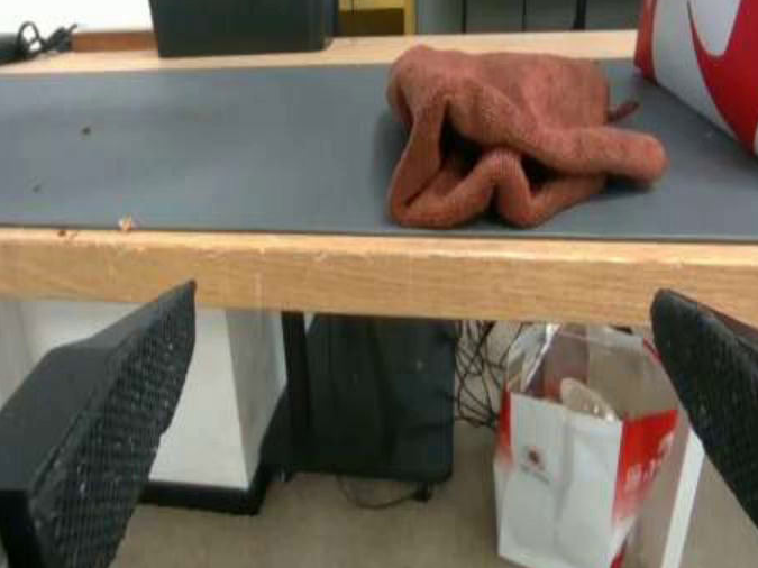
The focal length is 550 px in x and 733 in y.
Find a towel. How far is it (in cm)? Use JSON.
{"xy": [510, 135], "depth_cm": 21.4}
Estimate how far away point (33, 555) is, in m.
0.066
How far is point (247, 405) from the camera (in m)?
1.199
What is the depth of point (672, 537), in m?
0.972
